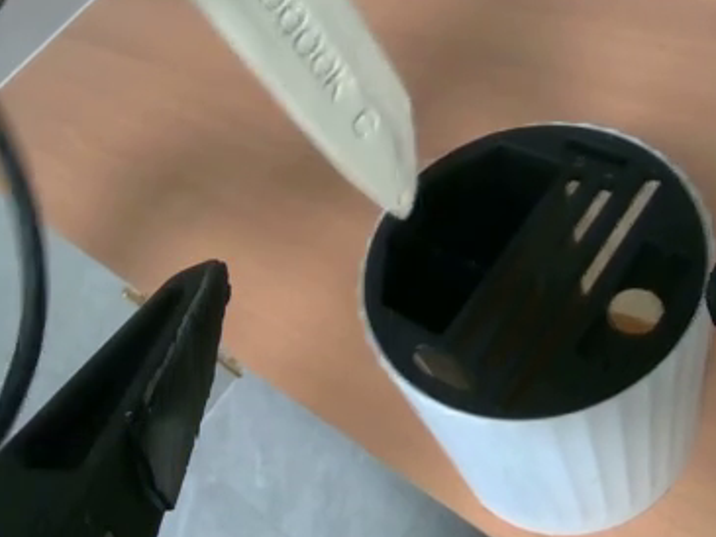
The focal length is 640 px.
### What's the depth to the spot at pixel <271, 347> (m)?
Roughly 0.575 m

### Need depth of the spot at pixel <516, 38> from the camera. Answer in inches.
Roughly 25.7 in

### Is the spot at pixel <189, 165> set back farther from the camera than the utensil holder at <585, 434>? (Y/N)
Y

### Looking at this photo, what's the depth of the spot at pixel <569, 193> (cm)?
Roughly 29.2 cm

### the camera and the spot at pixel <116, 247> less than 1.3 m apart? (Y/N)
Y

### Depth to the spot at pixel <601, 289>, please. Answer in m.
Roughly 0.261 m

